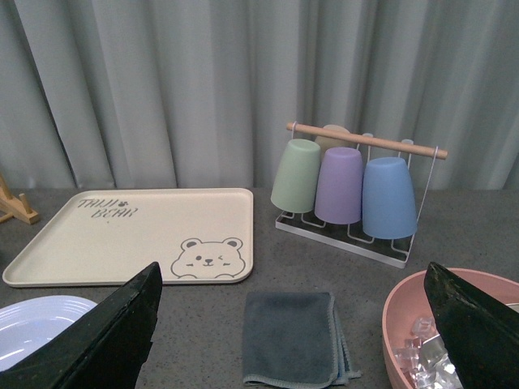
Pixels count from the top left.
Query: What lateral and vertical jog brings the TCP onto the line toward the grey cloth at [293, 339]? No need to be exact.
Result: Jog 1 inch right and 11 inches down.
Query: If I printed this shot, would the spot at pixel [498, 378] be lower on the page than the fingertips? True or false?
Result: True.
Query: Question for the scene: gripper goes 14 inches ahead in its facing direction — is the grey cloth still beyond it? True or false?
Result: false
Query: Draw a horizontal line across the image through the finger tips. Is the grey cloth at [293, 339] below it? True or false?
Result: True.
